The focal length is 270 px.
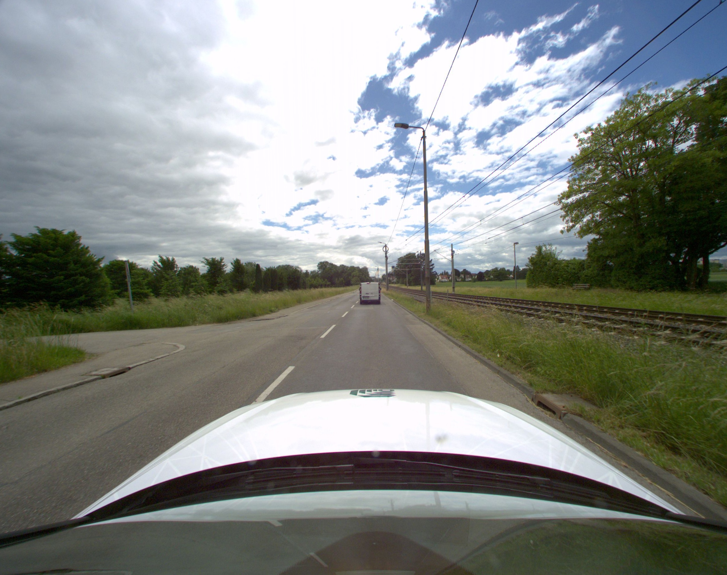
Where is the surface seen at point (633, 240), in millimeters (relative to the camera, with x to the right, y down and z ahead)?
(20263, -3420, 20811)

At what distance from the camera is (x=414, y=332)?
900cm

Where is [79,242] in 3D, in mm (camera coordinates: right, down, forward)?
(-14887, -2227, 14024)

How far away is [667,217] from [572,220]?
5612 millimetres

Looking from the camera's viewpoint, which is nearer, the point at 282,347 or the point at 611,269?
the point at 282,347

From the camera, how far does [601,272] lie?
88.1ft

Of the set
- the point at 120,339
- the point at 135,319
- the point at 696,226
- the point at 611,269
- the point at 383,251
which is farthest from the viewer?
the point at 383,251

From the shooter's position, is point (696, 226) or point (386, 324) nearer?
point (386, 324)

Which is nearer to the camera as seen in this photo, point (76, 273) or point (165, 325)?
point (165, 325)

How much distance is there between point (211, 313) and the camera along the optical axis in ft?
46.9

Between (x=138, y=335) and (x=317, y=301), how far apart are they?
71.1 ft

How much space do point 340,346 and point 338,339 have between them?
41.0 inches

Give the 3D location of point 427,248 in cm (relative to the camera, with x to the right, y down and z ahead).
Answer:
(284, -177, 1306)

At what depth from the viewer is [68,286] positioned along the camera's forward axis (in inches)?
509

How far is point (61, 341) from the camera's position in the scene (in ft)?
21.9

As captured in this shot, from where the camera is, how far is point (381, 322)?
39.0 feet

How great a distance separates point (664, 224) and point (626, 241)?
7.68 ft

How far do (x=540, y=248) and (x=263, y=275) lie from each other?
37591mm

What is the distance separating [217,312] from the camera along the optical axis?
14.4m

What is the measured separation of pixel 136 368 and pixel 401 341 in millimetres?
6260

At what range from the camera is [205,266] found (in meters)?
28.5

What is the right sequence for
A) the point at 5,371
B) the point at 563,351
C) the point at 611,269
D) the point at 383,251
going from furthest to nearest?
the point at 383,251 → the point at 611,269 → the point at 5,371 → the point at 563,351

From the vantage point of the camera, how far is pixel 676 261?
22.6 meters
